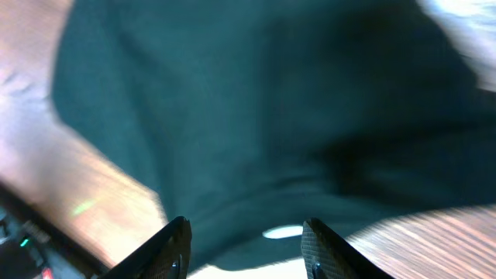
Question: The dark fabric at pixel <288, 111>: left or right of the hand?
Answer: right

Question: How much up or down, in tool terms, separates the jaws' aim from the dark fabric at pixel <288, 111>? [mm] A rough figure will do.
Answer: 21 up

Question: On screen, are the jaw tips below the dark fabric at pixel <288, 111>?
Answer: yes

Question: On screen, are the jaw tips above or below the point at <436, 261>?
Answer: above

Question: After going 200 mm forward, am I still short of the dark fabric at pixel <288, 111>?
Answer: no

